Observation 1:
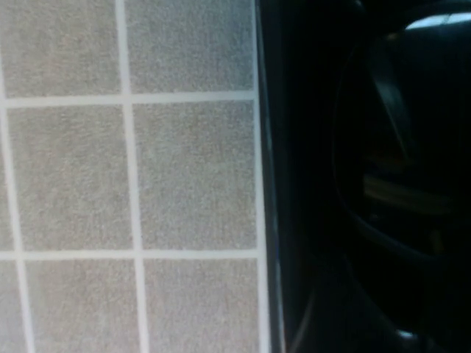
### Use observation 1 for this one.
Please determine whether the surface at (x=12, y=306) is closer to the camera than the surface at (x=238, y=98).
No.

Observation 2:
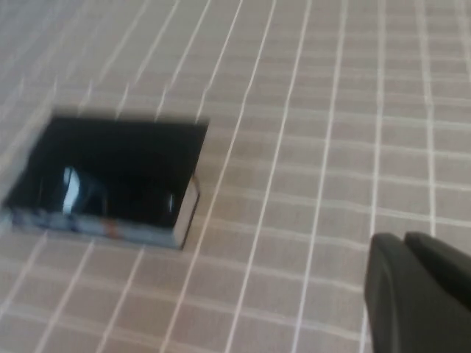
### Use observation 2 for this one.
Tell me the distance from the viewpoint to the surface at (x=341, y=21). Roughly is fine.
~60 centimetres.

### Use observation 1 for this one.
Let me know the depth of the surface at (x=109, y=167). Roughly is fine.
~14 centimetres.

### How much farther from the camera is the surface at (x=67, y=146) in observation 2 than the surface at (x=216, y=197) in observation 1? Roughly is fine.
30 centimetres.

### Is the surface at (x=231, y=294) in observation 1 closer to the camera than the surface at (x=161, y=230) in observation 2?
Yes.

